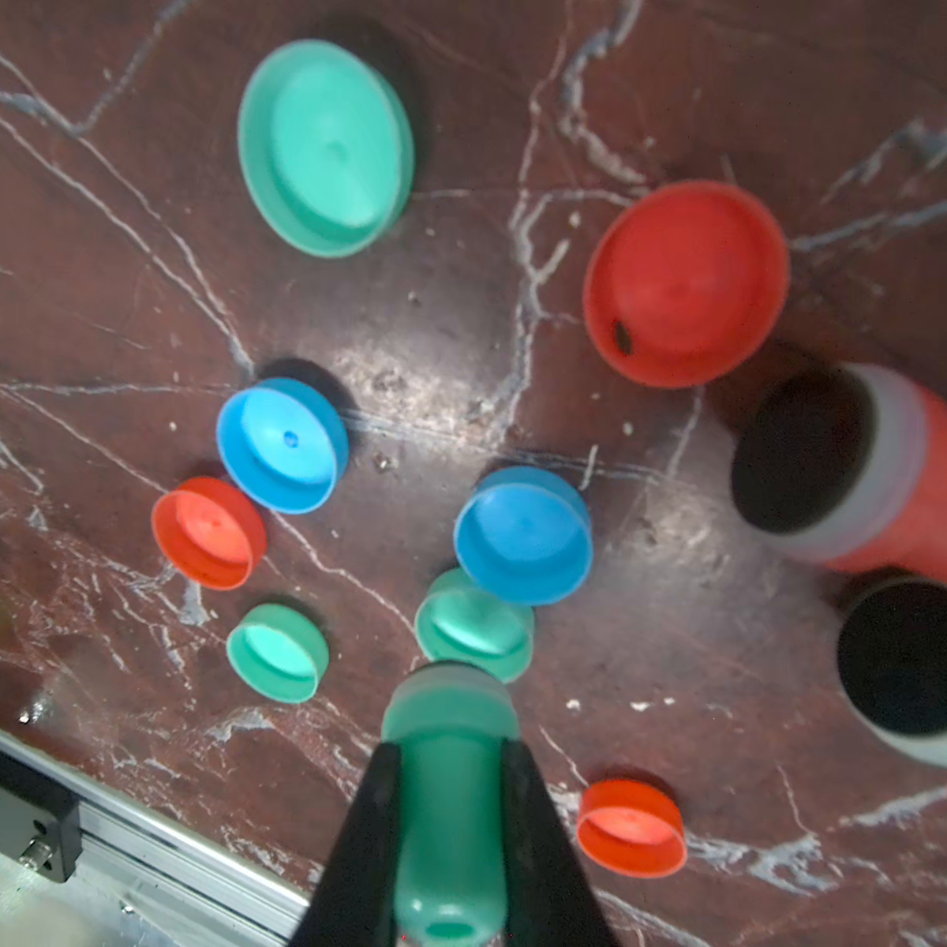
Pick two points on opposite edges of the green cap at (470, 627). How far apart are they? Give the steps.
True size: about 2.7 cm
Endpoints: (423, 601), (530, 661)
Size in the image = sqrt((530 - 423)^2 + (661 - 601)^2) = 123 px
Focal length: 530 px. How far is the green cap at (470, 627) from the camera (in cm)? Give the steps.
Depth = focal length * true size / size in the image = 530 * 2.7 / 123 = 11.6 cm
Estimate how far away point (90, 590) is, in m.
0.162
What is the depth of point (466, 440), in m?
0.105
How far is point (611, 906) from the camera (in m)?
0.165
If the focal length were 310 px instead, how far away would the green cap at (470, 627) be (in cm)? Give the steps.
Depth = focal length * true size / size in the image = 310 * 2.7 / 123 = 6.8 cm
